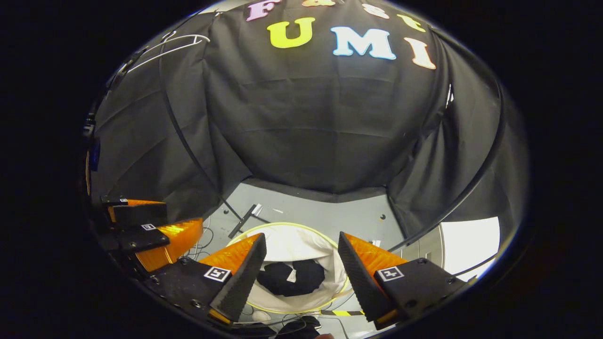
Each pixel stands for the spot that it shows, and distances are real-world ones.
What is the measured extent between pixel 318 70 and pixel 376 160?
2.296 ft

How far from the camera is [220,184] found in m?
1.115

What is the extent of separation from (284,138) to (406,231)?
1.089 meters

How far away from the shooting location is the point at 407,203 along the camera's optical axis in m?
0.855

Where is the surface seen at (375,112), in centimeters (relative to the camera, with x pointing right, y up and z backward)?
(39.1, 37.5, -68.9)

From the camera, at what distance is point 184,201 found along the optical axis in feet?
2.651

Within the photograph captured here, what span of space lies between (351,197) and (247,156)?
845 mm

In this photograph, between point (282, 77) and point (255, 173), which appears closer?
point (282, 77)

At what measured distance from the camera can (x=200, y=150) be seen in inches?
32.96

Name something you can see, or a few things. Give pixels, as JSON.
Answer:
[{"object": "hamper", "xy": [282, 239]}, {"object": "bare white hanger", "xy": [165, 44]}, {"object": "bright white panel", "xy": [471, 245]}]

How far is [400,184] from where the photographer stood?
936 millimetres

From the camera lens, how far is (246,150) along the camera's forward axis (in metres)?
1.020

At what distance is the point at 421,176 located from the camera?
0.763 meters

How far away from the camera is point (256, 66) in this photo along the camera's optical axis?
0.622 metres

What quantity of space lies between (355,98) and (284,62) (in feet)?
1.467

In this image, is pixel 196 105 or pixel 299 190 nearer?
pixel 196 105

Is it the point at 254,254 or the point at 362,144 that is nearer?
the point at 254,254

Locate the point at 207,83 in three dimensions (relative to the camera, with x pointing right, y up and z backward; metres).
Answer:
(-0.639, 0.683, -0.674)
